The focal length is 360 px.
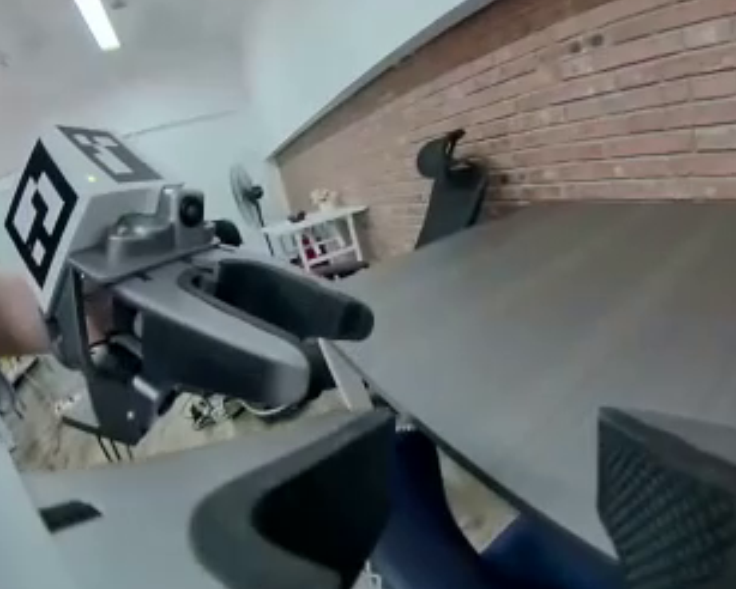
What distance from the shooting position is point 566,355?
339 millimetres

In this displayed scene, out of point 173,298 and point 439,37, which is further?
point 439,37

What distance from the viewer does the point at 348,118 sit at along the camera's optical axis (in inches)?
82.47

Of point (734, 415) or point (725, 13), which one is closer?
point (734, 415)

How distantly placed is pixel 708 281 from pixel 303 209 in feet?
12.452

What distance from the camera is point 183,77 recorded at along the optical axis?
149.65 inches

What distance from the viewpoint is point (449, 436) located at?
0.309 metres

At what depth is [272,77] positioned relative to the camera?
9.520 feet

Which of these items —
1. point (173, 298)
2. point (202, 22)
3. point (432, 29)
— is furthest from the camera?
point (202, 22)

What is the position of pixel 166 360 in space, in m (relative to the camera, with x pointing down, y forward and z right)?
(0.028, 0.153, -0.084)

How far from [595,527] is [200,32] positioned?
5.157m

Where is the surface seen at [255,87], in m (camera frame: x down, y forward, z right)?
(-2.154, 3.655, -1.338)

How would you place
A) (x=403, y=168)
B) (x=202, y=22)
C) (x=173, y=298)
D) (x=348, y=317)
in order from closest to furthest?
(x=173, y=298) < (x=348, y=317) < (x=403, y=168) < (x=202, y=22)

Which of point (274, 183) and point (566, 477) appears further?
point (274, 183)

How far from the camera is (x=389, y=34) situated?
3.930 feet

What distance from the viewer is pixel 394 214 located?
2009mm

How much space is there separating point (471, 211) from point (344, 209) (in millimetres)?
1557

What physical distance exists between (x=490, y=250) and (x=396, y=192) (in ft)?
4.091

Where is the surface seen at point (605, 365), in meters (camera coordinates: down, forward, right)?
(0.078, 0.300, 0.223)

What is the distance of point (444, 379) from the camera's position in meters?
0.390

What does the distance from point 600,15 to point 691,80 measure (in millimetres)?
290

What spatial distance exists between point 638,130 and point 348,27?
1.408m

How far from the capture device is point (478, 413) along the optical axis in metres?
0.321
